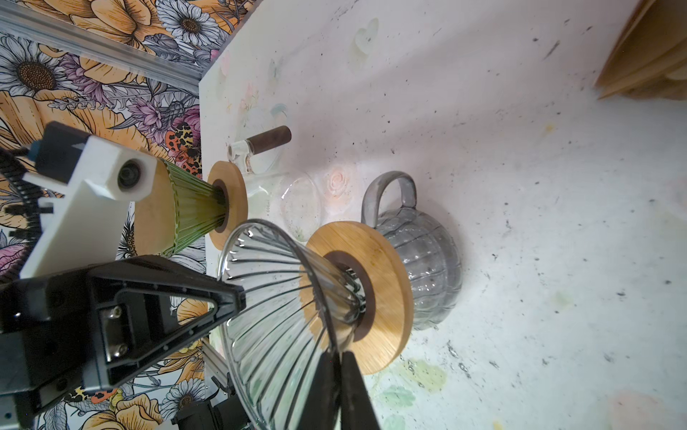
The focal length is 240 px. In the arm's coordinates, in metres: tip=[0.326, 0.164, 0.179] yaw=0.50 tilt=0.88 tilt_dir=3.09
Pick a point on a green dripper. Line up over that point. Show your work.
Green dripper: pixel (190, 212)
Going straight down, the gripper lands at: (410, 318)
Gap right in the image ≈ -0.196 m
Gap up in the image ≈ 0.058 m
Image right, in the arm's axes = (cos(yaw), sin(yaw)) = (cos(0.50), sin(0.50)) = (0.878, 0.479)
Image up, in the arm's axes = (-sin(yaw), cos(yaw)) = (-0.479, 0.878)
Move = gap right · image right + gap up · image up = -0.196 · (0.878, 0.479) + 0.058 · (-0.479, 0.878) = (-0.200, -0.043) m
Goal = tip + move = (0.326, 0.164) + (-0.200, -0.043) = (0.126, 0.121) m
Distance to move = √((-0.200)² + (-0.043)²) = 0.205 m
Lined up before moving (within 0.02 m)? 0.205 ≥ 0.02, so no
